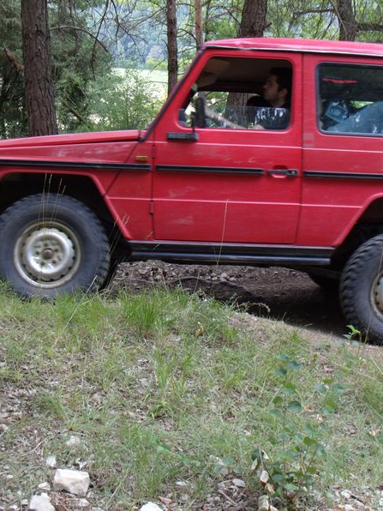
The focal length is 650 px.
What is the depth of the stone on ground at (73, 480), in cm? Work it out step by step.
Edges: (52, 481), (90, 481)
Actual size ≈ 16.8 cm
Size in the image = 90 − 52 = 38 px
Depth = focal length × actual size / size in the image = 650 × 16.8 / 38 = 287.4 cm
